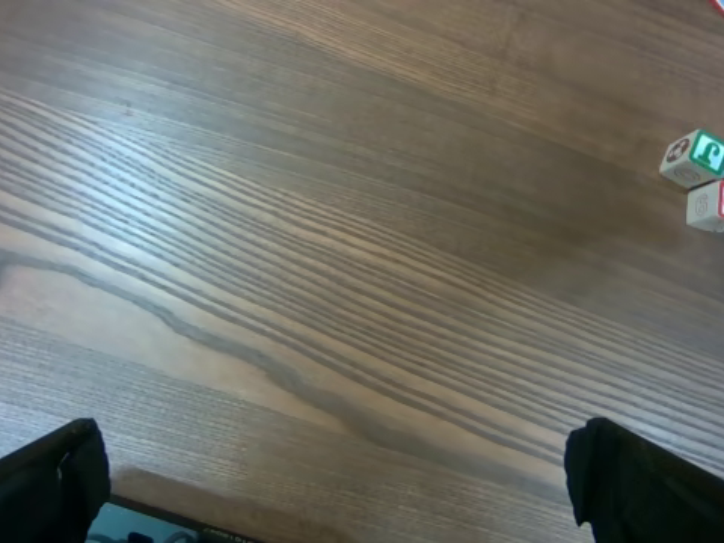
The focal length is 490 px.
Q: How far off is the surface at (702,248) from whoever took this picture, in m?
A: 0.395 m
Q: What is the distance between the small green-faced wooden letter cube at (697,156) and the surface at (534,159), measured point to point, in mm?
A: 119 mm
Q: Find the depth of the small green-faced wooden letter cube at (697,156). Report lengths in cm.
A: 37.6 cm
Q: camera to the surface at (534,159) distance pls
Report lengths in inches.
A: 15.3 in
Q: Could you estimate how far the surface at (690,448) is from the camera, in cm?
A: 36.4 cm
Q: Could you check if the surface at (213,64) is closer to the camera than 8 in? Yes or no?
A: No
